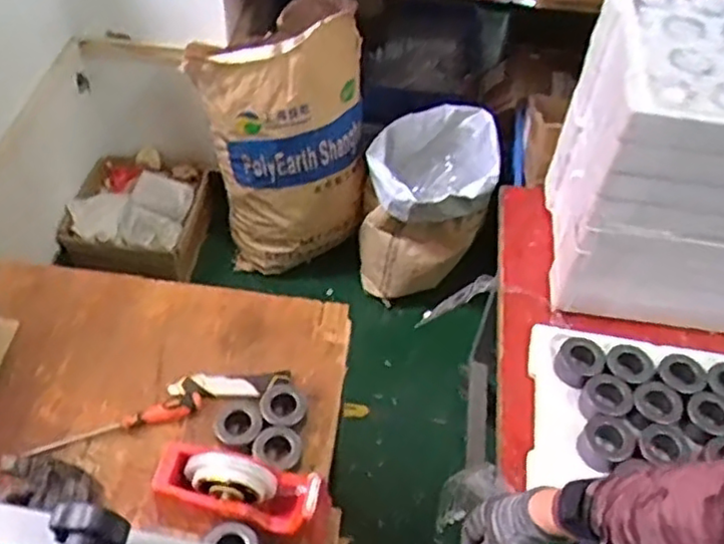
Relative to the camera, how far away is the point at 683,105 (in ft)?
2.49

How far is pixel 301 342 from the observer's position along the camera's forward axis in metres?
1.02

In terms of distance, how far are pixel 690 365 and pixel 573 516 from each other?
445 millimetres

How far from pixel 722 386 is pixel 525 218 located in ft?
1.25

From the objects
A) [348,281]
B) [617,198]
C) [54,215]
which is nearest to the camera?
[617,198]

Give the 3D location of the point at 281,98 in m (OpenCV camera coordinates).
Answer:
(-0.176, -0.377, 1.527)

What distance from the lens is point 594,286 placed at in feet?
3.19

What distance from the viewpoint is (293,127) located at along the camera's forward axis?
157.5 cm

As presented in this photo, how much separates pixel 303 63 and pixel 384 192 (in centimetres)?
34.5

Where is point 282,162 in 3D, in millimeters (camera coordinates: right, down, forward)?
(-184, -254, 1618)

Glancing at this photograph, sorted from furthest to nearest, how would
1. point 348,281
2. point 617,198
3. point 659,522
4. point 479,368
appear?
point 348,281 > point 479,368 > point 617,198 > point 659,522

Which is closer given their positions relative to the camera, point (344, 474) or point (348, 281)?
point (344, 474)

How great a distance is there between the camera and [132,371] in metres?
0.95

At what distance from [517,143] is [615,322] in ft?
2.48

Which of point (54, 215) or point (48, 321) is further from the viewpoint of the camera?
point (54, 215)

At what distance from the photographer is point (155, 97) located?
5.771 ft

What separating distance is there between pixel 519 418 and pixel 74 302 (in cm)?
65.2

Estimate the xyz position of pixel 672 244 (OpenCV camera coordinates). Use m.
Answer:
(0.398, -0.035, 0.897)

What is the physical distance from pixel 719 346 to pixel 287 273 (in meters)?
1.14

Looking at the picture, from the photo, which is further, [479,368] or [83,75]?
[83,75]

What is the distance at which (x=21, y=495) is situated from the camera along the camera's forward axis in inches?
32.74

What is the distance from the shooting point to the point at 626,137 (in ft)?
2.54

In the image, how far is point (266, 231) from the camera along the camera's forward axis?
1762 millimetres
